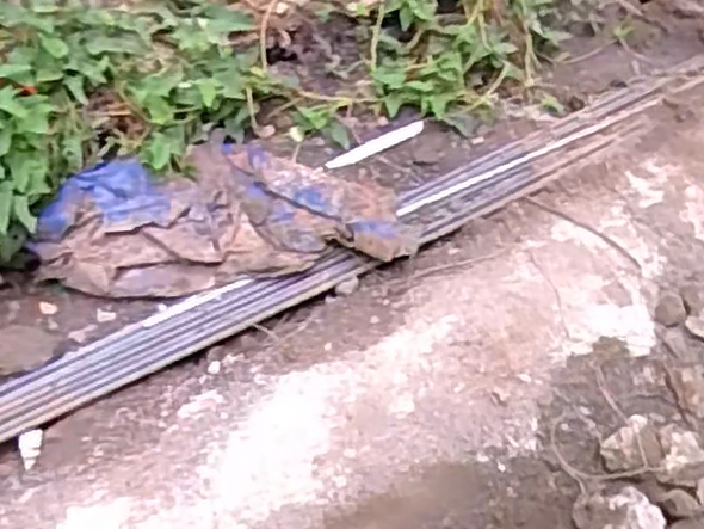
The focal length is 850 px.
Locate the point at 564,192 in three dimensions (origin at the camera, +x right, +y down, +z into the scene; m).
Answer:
(0.415, -0.140, 1.665)

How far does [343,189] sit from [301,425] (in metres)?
0.500

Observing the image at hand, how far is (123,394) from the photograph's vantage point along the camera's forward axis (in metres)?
1.427

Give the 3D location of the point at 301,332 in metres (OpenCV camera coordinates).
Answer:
(-0.088, 0.117, 1.488)

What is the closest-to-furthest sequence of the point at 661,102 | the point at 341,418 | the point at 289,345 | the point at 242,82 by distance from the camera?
the point at 341,418 → the point at 289,345 → the point at 242,82 → the point at 661,102

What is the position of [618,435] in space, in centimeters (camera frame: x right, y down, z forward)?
(40.1, 25.6, 130.4)

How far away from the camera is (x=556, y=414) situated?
4.404 feet

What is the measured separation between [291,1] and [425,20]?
0.284 m

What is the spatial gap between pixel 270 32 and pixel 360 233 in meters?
0.507

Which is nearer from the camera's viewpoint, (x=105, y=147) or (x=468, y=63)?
(x=105, y=147)

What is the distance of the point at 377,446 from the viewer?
4.238ft

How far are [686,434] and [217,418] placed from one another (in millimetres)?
721

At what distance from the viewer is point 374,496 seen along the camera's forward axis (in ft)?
4.111

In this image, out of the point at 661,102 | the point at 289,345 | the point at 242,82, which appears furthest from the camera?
the point at 661,102

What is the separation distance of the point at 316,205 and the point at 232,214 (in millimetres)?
159

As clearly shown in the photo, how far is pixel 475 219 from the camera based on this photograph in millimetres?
1635

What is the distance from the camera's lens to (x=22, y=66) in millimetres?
1372

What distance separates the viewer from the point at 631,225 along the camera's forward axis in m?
1.578

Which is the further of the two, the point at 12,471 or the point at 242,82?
the point at 242,82

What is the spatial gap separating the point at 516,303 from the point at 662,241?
314 millimetres

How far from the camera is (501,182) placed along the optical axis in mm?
1694

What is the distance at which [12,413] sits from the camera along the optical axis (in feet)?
4.574

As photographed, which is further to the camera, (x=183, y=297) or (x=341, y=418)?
(x=183, y=297)
